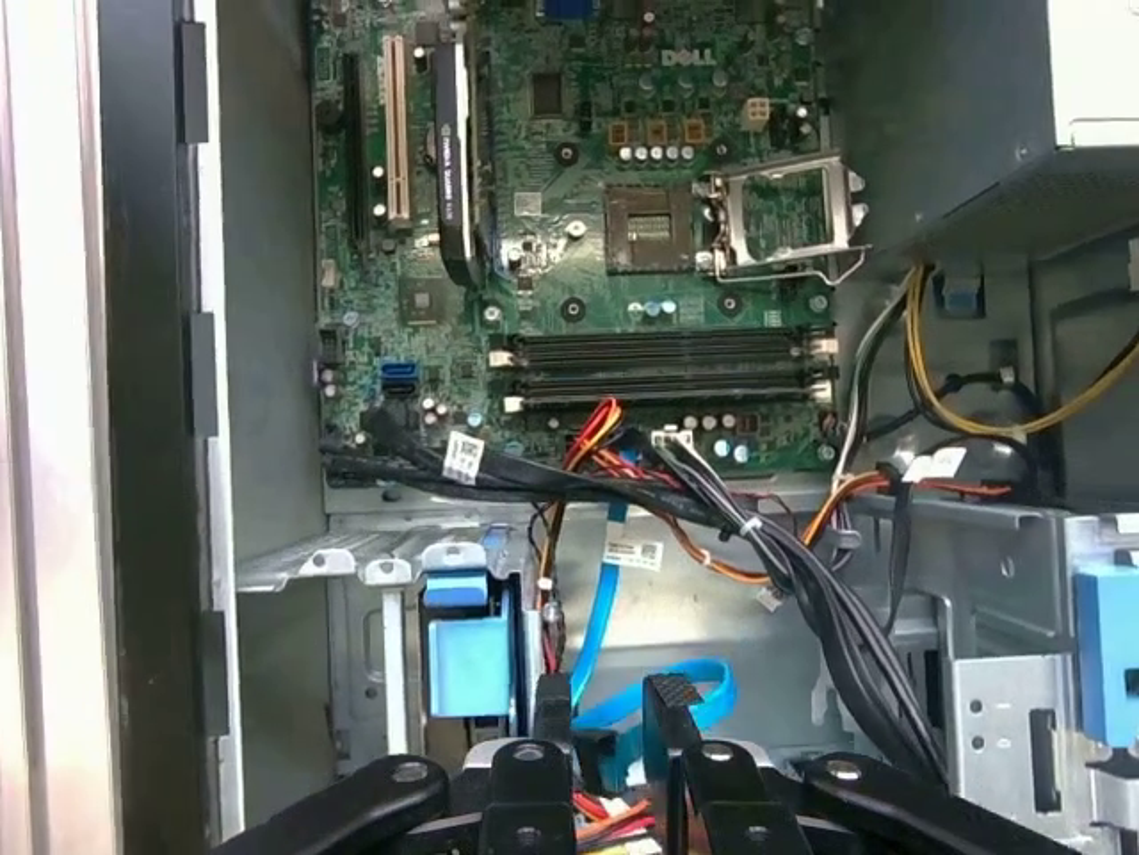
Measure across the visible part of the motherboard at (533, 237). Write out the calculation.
Actual span ≈ 24.4 cm
Edge pixels: (319, 237), (846, 237)
Span in pixels = 846 − 319 = 527 px
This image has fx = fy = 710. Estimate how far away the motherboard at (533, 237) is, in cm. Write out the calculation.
Depth = focal length × actual span / span in pixels = 710 × 24.4 / 527 = 32.9 cm
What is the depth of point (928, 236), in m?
0.284
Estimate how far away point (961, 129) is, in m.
0.246
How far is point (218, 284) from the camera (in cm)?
18.1
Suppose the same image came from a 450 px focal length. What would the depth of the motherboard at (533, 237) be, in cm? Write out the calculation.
Depth = focal length × actual span / span in pixels = 450 × 24.4 / 527 = 20.8 cm
